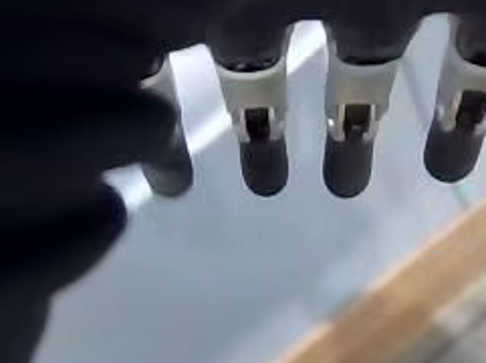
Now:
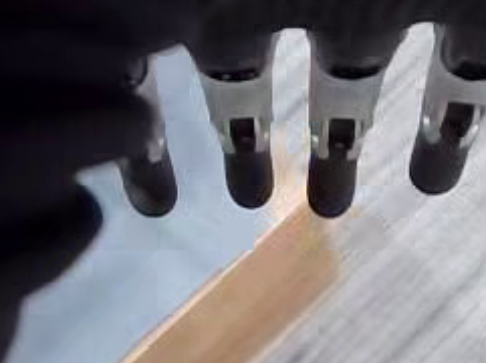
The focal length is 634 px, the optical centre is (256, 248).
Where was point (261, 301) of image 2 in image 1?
[482, 238]
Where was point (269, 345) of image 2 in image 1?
[477, 283]
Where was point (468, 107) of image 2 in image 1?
on the gripper
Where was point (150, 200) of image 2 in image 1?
moved
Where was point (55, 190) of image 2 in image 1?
on the gripper
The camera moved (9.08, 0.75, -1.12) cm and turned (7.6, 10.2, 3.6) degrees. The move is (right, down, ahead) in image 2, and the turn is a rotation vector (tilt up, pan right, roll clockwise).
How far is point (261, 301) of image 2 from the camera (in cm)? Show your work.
Match in image 1: (482, 238)
Lens distortion: small
With the camera's turn undone = (482, 238) rotated by (-7.6, -10.2, -3.6) degrees = (364, 311)
Shift in x = 364 − 261 = 103 px
Pixels from centre = 364 − 256 = 108 px
Depth = (focal length × move right − pixels from centre × move ahead) ÷ shift = (634 × 9.08 − 108 × (-1.12)) ÷ 103 = (5756.72 − (-120.96)) ÷ 103 = 5877.68 ÷ 103 = 57.1 cm
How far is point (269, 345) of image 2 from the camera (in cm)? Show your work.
Match in image 1: (477, 283)
Lens distortion: small
With the camera's turn undone = (477, 283) rotated by (-7.6, -10.2, -3.6) degrees = (363, 355)
Shift in x = 363 − 269 = 94 px
Pixels from centre = 363 − 256 = 107 px
Depth = (focal length × move right − pixels from centre × move ahead) ÷ shift = (634 × 9.08 − 107 × (-1.12)) ÷ 94 = (5756.72 − (-119.84)) ÷ 94 = 5876.56 ÷ 94 = 62.5 cm
